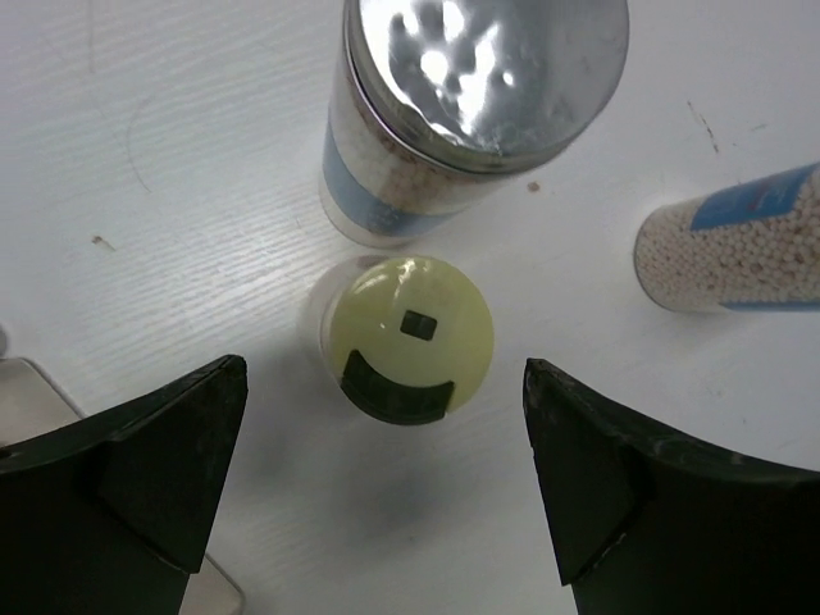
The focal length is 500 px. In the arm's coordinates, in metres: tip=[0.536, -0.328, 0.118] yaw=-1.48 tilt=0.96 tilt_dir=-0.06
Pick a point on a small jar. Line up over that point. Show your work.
Small jar: pixel (738, 249)
Where the gripper would land: (382, 368)
Error right in the picture ≈ 0.153 m
Error up in the picture ≈ 0.046 m
Picture right, in the arm's axes = (cos(yaw), sin(yaw)) = (cos(-1.48), sin(-1.48)) = (0.091, -0.996)
Picture up, in the arm's axes = (-sin(yaw), cos(yaw)) = (0.996, 0.091)
Move = error right · picture right + error up · picture up = 0.153 · (0.091, -0.996) + 0.046 · (0.996, 0.091) = (0.060, -0.148) m
New position = tip + move = (0.536, -0.328) + (0.060, -0.148) = (0.596, -0.476) m
Distance to move = √(0.060² + (-0.148)²) = 0.160 m
Lined up already (within 0.02 m)? 0.160 ≥ 0.02, so no
